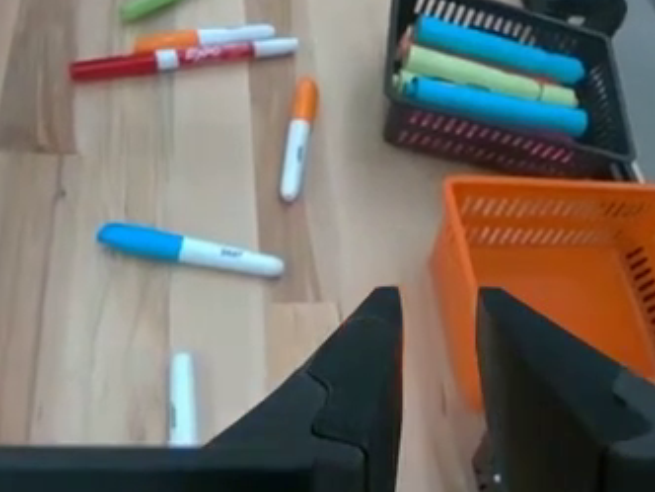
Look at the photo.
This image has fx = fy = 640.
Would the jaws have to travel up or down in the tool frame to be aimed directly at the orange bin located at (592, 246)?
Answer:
Down.
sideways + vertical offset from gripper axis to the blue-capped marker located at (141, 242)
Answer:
Left: 12.2 cm, down: 7.0 cm.
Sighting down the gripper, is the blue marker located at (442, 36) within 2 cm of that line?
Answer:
No.
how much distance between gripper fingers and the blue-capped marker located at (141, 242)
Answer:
Around 22.8 cm.
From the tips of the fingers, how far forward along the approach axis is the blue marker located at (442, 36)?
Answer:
Around 32.8 cm.
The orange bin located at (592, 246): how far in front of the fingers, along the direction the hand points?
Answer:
Around 25.9 cm.
